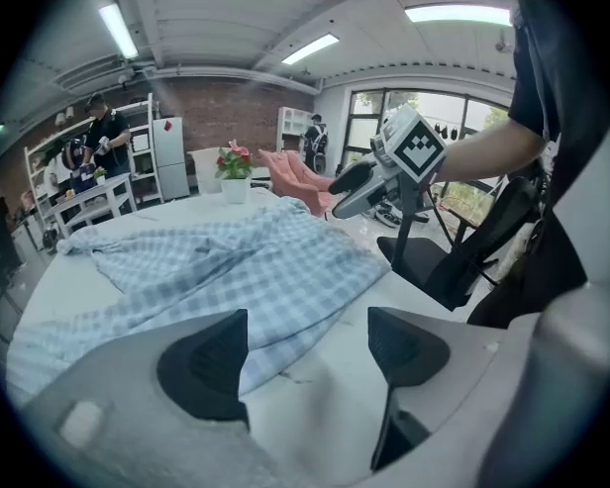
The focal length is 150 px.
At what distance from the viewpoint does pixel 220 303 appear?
0.139 m

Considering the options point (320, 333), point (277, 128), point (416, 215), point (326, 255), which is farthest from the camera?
point (277, 128)

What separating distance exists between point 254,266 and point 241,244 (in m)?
0.053

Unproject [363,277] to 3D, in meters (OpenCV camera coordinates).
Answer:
(0.079, 0.046, 0.190)

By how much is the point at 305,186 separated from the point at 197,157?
886 mm

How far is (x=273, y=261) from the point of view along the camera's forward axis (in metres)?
0.201

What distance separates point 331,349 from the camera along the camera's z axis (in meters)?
0.119

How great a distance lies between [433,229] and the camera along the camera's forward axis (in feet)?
6.930

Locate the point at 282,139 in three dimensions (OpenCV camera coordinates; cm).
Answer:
(-58.5, -269.6, 332.0)

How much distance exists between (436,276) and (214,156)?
1.612 m

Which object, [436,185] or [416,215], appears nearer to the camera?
[416,215]

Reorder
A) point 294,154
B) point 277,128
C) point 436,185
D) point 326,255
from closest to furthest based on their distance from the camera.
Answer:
1. point 326,255
2. point 294,154
3. point 436,185
4. point 277,128

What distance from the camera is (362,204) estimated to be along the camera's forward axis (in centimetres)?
20.8

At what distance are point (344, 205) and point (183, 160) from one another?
3301 mm

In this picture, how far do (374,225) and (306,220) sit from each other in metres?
2.118

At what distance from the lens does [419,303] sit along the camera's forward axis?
0.523ft

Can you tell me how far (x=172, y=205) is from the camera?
34.0cm

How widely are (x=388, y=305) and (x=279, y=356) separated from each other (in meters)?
0.132

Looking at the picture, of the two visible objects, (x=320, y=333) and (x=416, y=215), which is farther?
(x=416, y=215)

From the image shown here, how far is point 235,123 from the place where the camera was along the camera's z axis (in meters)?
2.644

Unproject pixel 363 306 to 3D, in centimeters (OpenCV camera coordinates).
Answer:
(6.7, 7.2, 15.7)

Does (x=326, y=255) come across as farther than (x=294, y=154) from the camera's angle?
No

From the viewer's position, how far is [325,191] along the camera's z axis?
166.4cm
